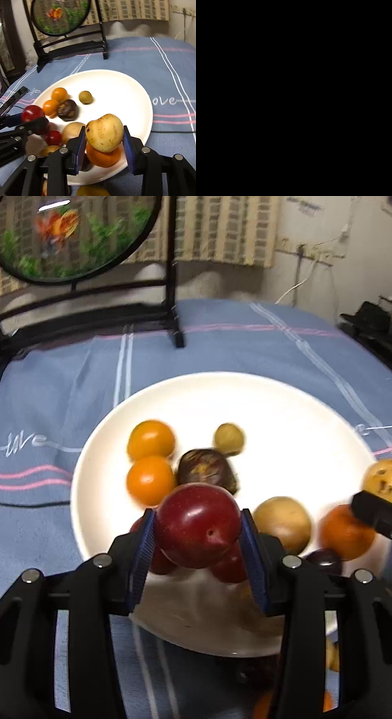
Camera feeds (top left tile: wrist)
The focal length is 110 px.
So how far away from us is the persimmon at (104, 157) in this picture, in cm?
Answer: roughly 11.8 centimetres
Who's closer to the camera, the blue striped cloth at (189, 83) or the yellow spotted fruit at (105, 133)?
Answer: the yellow spotted fruit
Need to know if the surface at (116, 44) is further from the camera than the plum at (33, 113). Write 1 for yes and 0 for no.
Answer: 1
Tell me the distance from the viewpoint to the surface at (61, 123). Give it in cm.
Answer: roughly 21.8 centimetres
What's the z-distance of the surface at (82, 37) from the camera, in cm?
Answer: roughly 105.4 centimetres
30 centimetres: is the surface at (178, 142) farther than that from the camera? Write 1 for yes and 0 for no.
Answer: 0
